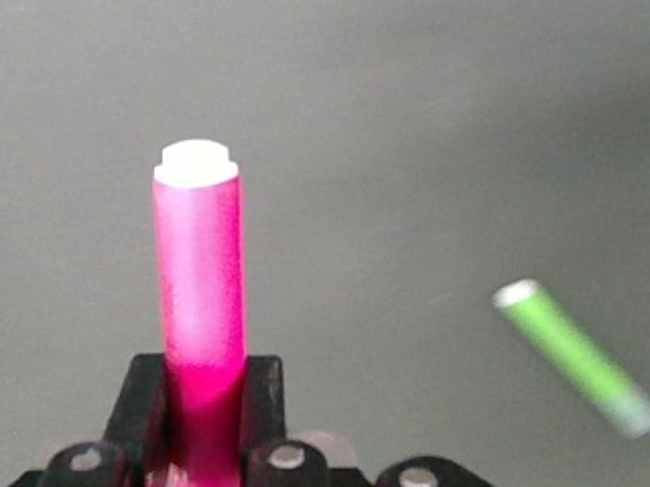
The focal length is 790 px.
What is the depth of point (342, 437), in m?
0.50
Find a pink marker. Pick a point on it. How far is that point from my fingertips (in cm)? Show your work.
Where the fingertips would meet: pixel (208, 436), depth ≈ 16.4 cm
Pink marker: pixel (200, 274), depth ≈ 14.0 cm
Ahead = object depth - fingertip depth = 14.0 - 16.4 = -2.4 cm
Right of the fingertips ≈ 0.0 cm
Down from the fingertips ≈ -3.8 cm
Distance = sqrt(ahead^2 + right^2 + down^2) = sqrt((-2.4)^2 + 0.0^2 + (-3.8)^2) = 4.5 cm
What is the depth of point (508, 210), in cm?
44.7
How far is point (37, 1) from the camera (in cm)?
42.4
